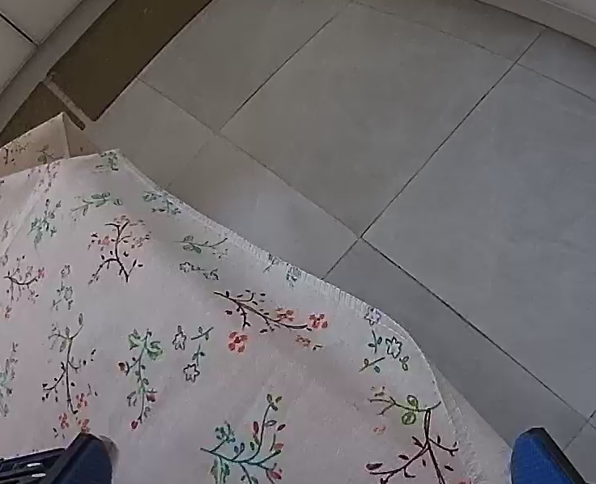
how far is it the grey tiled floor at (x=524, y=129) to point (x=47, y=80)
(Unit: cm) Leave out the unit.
110.0
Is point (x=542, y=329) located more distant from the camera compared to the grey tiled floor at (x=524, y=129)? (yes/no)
no
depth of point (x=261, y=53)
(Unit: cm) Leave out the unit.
75.3
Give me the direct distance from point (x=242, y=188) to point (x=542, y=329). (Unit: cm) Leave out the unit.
40.1
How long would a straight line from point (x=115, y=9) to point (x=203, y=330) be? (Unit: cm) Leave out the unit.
114.9
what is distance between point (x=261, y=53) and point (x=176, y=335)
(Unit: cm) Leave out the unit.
61.2
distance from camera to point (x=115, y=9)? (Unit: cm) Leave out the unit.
110.4
